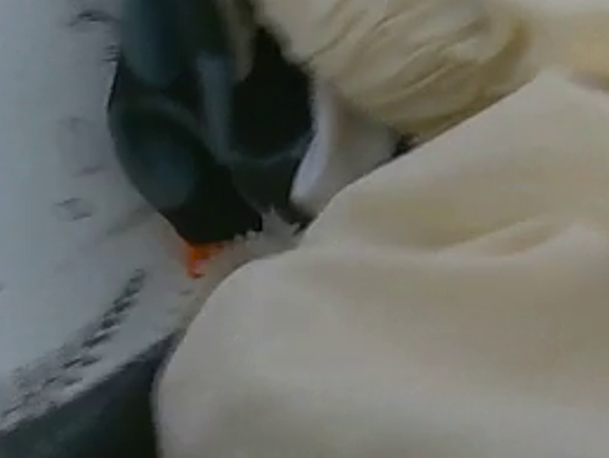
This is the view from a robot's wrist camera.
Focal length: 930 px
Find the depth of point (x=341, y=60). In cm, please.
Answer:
11.2 cm
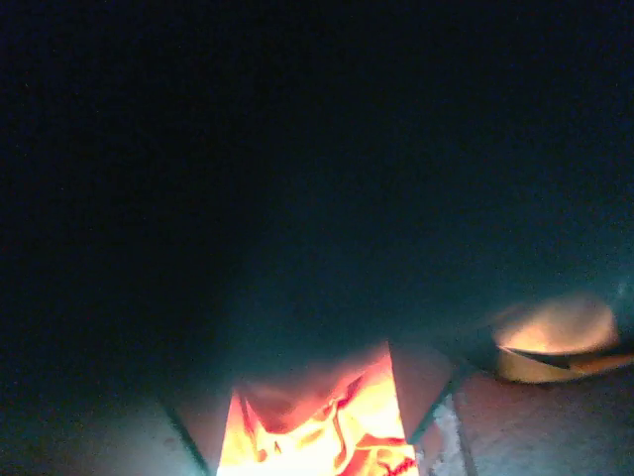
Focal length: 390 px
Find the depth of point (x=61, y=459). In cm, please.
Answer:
3.8 cm
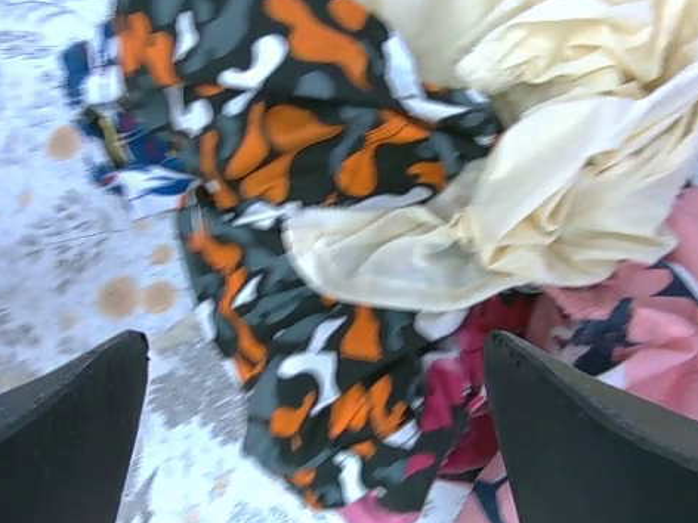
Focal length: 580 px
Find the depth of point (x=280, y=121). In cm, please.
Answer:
28.8 cm
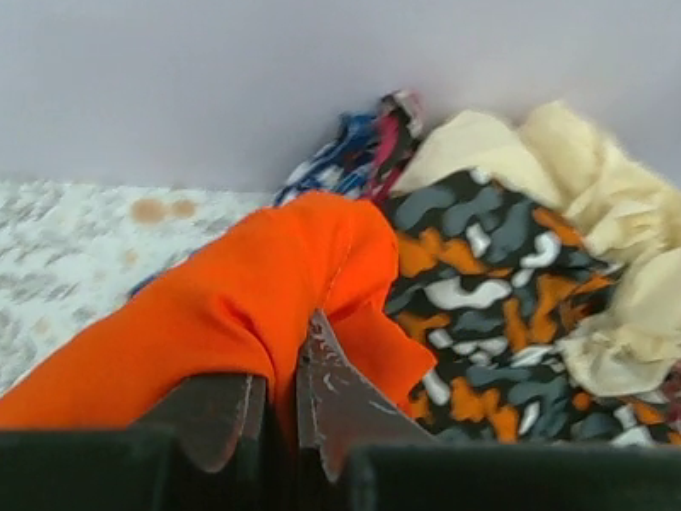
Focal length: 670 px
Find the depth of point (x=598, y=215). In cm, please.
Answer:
62.6 cm
